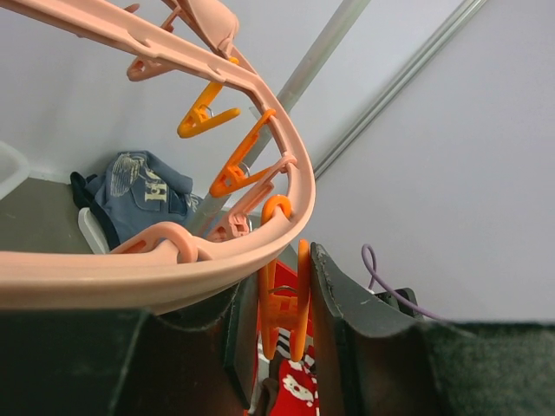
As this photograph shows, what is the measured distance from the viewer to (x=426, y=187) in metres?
0.838

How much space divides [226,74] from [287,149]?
0.065 m

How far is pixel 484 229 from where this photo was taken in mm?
746

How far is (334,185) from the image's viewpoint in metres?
1.001

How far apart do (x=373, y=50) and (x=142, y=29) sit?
2.505 feet

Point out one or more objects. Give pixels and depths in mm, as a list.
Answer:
- orange clip peg (282, 316): 137 mm

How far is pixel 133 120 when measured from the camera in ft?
1.979

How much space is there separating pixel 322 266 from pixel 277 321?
1.49 inches

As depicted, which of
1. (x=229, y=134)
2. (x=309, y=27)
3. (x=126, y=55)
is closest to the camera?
(x=126, y=55)

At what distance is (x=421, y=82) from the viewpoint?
34.90 inches

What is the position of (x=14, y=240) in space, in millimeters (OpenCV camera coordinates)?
(-362, 43, 452)

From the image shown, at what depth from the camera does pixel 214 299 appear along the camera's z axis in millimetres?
88

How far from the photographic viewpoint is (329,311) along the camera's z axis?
0.255ft

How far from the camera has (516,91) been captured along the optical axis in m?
0.745

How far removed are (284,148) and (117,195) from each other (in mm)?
457

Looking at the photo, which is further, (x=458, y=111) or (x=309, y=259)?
(x=458, y=111)

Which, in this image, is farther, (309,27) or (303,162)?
(309,27)

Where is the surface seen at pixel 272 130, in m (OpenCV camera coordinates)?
(-0.006, -0.051, 0.223)
